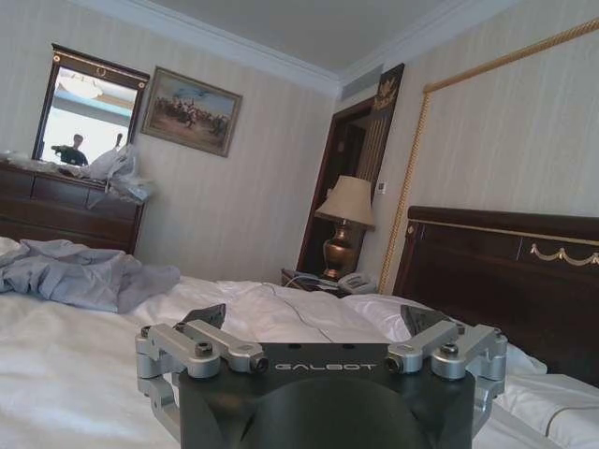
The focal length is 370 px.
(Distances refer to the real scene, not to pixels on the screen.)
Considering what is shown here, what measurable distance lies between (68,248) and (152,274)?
0.30 m

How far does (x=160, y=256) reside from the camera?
328.4 centimetres

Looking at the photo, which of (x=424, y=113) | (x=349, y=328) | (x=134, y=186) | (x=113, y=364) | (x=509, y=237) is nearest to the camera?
(x=113, y=364)

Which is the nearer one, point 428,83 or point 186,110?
point 428,83

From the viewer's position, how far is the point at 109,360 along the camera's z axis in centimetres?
68.6

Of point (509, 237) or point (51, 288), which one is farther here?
point (509, 237)

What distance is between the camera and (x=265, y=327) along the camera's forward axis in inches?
40.05

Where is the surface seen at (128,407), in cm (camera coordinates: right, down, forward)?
(-25.7, 28.0, 56.6)

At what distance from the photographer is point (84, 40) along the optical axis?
2934 millimetres

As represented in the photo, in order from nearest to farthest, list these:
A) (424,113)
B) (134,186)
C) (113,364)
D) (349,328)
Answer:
(113,364) < (349,328) < (424,113) < (134,186)

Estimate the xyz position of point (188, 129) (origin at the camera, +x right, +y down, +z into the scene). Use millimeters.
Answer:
(-937, -865, 3247)

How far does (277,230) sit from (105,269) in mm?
2572

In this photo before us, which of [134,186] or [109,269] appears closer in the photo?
[109,269]

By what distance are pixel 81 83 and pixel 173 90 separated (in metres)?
0.70

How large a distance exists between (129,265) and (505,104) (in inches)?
68.91

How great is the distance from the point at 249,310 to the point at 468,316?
39.28 inches

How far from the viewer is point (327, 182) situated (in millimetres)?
3584

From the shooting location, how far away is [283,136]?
3.53 m

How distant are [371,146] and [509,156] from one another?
1257 millimetres

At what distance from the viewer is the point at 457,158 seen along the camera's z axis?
1.92m

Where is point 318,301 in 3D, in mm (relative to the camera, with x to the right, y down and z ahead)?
(94, 292, 1441)

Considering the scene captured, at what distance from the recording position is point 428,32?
2.42m

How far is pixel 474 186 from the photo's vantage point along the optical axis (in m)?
1.78
